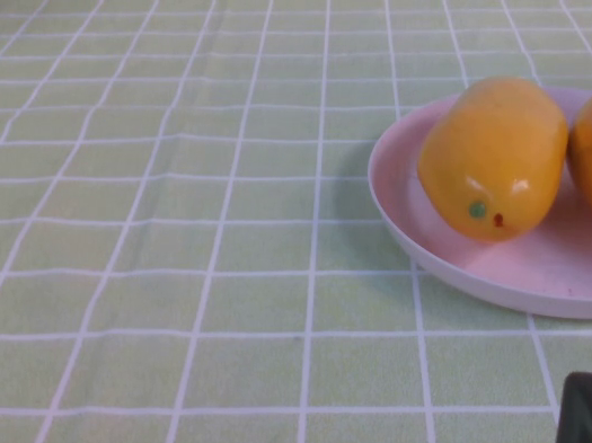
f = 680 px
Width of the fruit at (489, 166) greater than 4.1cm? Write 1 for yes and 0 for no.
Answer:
1
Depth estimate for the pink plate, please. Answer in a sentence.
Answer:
I'd say 31.9cm.
